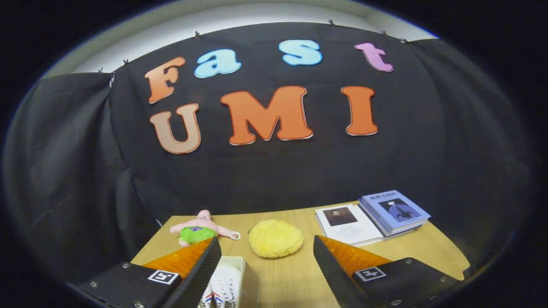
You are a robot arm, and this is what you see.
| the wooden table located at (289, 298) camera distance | 31.2 cm |
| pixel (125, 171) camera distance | 80.8 cm |
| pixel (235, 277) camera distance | 28.1 cm |
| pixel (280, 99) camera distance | 73.0 cm |
